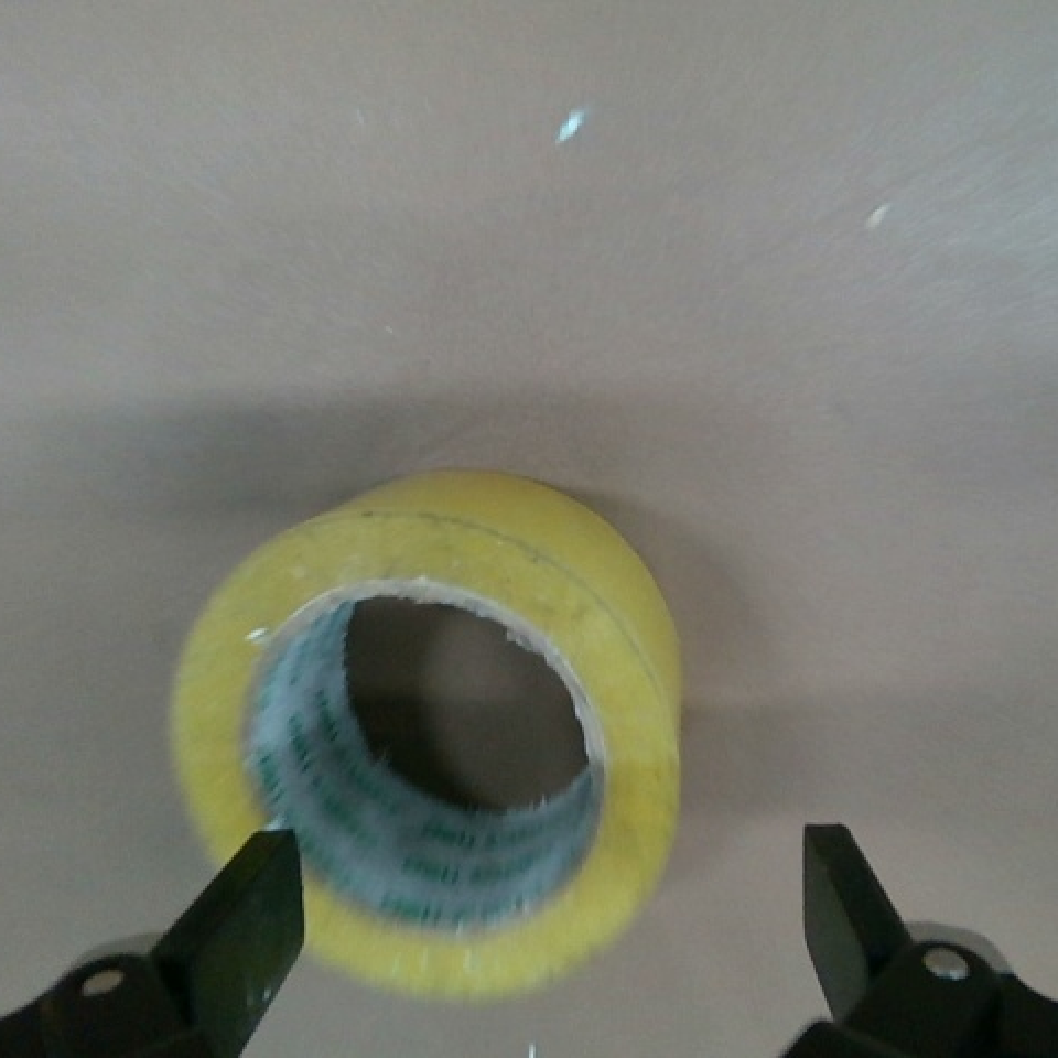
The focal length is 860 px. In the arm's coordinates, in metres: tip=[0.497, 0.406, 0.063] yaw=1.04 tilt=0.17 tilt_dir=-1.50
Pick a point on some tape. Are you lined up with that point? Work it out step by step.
Tape: at (439, 730)
Spot straight below the gripper: (568, 798)
Gap right in the picture ≈ -0.044 m
Gap up in the picture ≈ -0.008 m, after correcting for the viewing angle (in raw pixels, the point is above the landing spot)
Picture right, in the arm's axes = (cos(yaw), sin(yaw)) = (cos(1.04), sin(1.04)) = (0.506, 0.862)
Picture up, in the arm's axes = (-sin(yaw), cos(yaw)) = (-0.862, 0.506)
Move = gap right * picture right + gap up * picture up = -0.044 * (0.506, 0.862) + (-0.008) * (-0.862, 0.506) = (-0.015, -0.042) m
Goal = tip + move = (0.497, 0.406) + (-0.015, -0.042) = (0.482, 0.364) m
Distance to move = sqrt((-0.015)^2 + (-0.042)^2) = 0.045 m
Lined up (within 0.02 m)? 0.045 >= 0.02, so no
